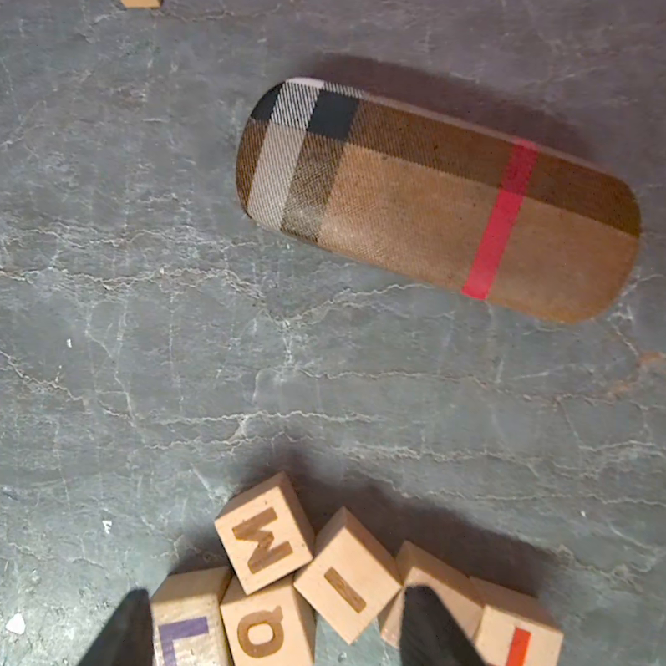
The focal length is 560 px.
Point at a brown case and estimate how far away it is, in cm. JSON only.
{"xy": [434, 198], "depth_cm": 21.7}
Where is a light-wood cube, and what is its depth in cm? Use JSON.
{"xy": [267, 536], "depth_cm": 22.2}
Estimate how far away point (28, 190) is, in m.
0.277
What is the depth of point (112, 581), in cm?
25.8
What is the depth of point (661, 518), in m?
0.235
